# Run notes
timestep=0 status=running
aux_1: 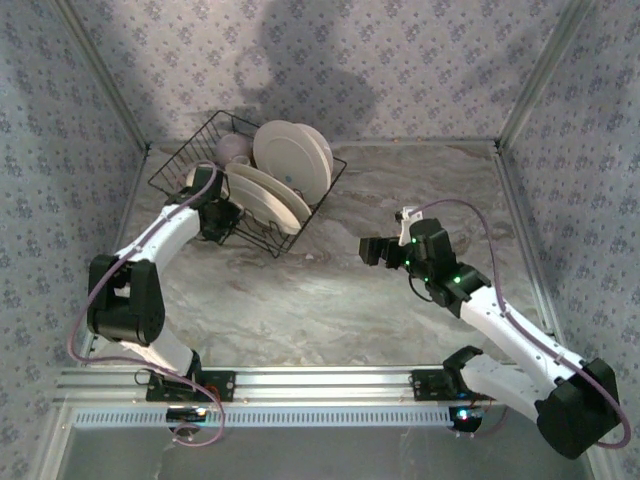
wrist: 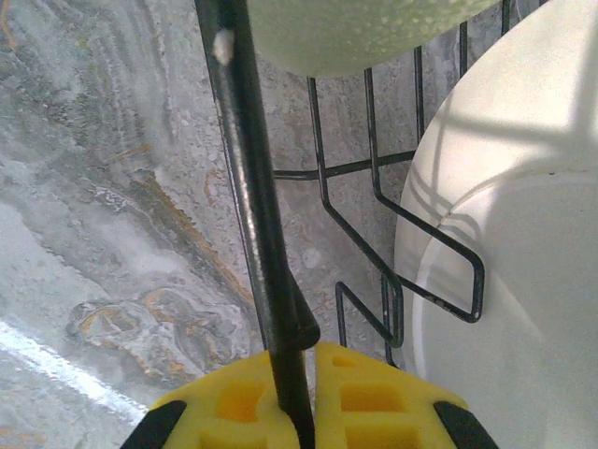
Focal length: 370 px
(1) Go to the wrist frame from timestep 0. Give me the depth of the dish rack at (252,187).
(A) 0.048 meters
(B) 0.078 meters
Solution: A
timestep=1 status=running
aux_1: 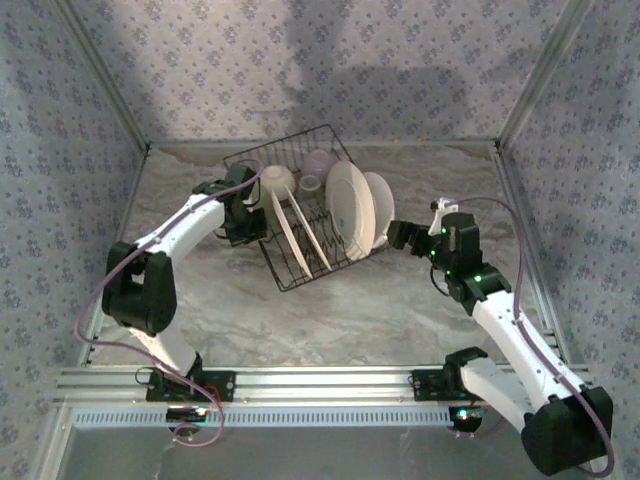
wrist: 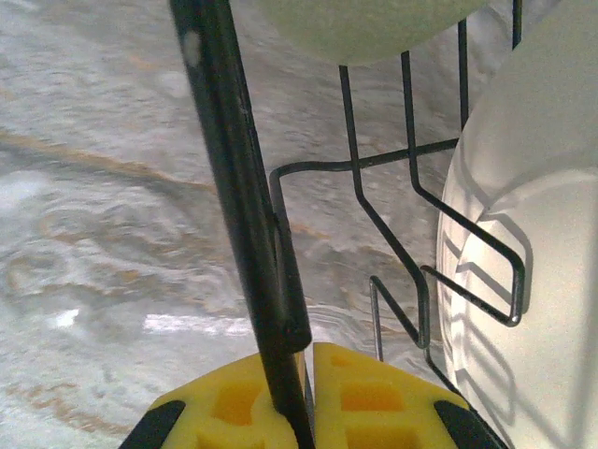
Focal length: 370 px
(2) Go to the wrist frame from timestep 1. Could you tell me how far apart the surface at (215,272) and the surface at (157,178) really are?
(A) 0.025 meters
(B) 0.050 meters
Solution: B
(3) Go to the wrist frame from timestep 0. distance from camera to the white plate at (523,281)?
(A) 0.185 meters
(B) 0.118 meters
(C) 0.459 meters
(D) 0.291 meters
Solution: B
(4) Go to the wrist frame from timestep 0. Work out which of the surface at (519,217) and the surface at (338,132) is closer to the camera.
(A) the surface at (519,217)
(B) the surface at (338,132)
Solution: A
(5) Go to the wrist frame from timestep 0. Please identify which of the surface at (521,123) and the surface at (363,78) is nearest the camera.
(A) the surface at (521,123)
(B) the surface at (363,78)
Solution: A
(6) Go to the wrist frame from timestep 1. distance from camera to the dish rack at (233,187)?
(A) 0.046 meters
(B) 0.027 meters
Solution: A
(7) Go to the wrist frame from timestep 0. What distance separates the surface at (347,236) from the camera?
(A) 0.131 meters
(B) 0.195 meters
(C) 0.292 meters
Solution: B
